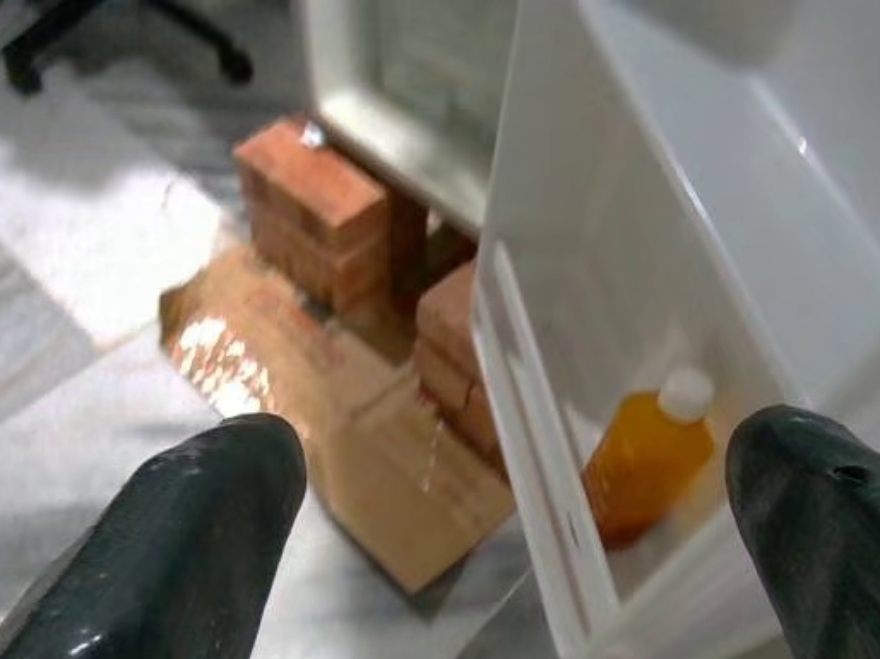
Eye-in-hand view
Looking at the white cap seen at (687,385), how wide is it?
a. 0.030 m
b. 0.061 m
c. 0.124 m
a. 0.030 m
